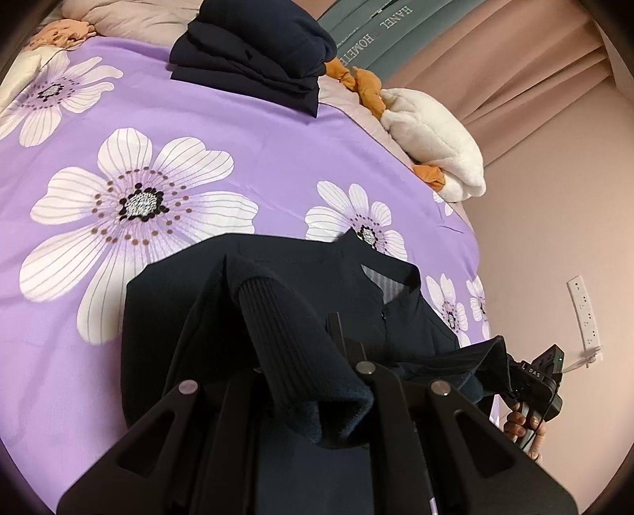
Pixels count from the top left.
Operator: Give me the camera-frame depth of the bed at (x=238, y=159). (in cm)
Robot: 28.0
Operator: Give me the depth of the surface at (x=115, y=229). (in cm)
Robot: 15.4
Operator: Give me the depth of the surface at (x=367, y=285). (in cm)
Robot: 30.5
